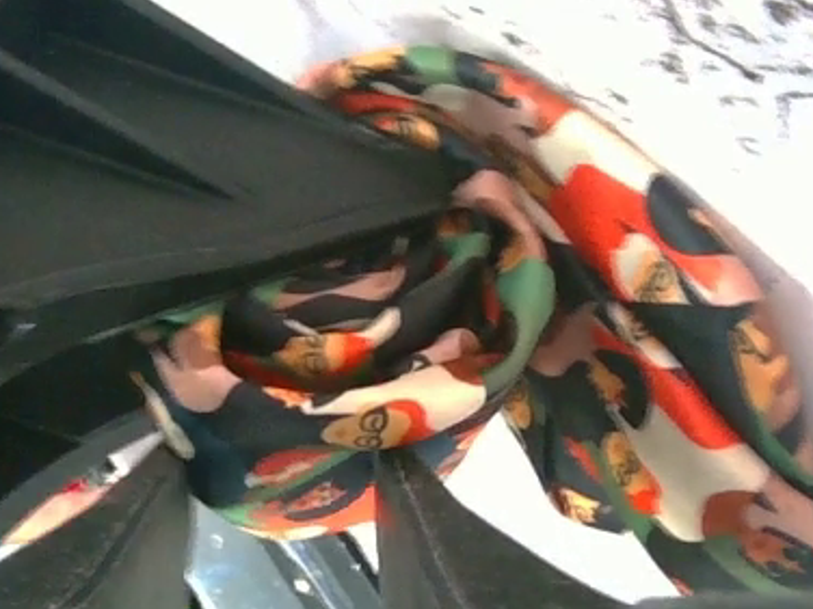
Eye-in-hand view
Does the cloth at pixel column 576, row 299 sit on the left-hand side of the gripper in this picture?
No
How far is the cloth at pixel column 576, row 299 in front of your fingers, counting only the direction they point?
0.017 metres.
